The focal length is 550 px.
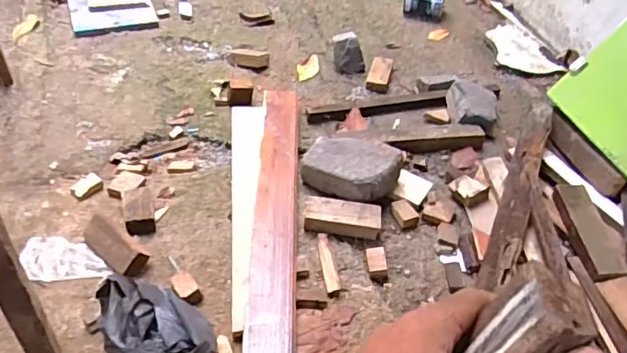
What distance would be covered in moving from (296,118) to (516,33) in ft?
2.632

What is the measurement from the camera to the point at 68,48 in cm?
159.7

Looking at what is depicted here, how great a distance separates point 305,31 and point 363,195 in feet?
2.546

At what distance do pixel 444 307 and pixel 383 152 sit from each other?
924 mm

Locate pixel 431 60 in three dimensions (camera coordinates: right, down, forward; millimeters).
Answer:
(347, -340, 1621)

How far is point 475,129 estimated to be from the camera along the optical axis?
4.381 feet

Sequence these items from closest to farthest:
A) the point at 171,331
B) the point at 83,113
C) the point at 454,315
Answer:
the point at 454,315 → the point at 171,331 → the point at 83,113

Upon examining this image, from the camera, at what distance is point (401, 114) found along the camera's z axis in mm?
1441

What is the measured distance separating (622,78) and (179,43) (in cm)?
117.7

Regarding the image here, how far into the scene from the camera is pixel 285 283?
3.283ft

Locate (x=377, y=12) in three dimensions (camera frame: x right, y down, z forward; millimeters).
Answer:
(207, -534, 1800)

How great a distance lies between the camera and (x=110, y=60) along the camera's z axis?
155.7 cm

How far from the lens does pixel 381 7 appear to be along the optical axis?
6.011 ft

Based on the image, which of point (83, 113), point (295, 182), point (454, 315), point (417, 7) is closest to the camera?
point (454, 315)

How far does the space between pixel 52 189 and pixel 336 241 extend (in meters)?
0.625

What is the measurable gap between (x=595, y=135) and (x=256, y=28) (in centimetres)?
102.3

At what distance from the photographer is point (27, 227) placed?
44.04 inches

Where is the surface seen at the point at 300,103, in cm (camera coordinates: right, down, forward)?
(-3.4, -19.2, 145.3)

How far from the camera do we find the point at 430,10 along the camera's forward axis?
1755mm

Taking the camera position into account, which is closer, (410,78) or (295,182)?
(295,182)

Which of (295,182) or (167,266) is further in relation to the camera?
(295,182)

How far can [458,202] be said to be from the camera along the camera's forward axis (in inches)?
46.89
